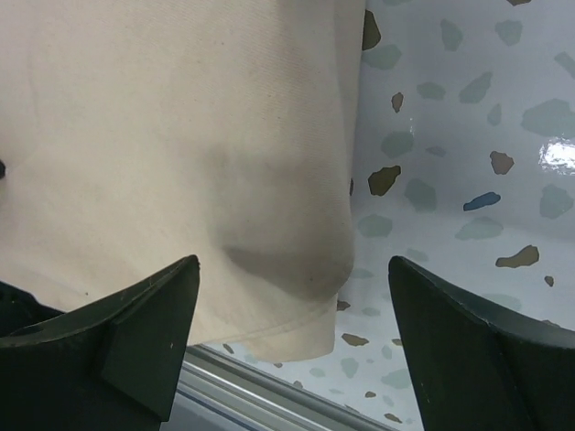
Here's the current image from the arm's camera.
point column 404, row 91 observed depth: 15.7 cm.
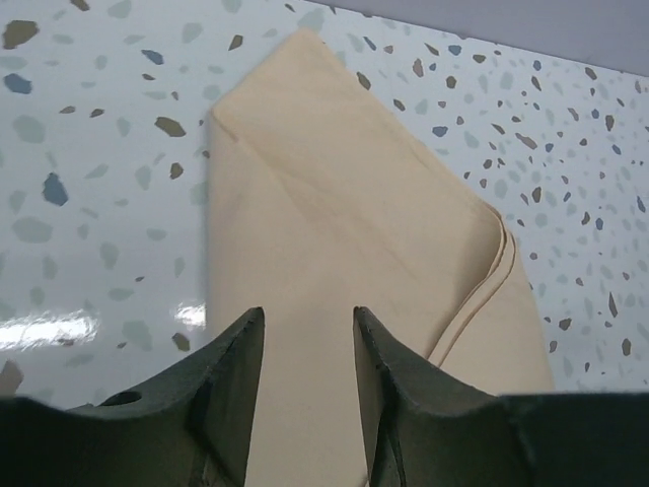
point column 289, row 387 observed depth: 27.5 cm.
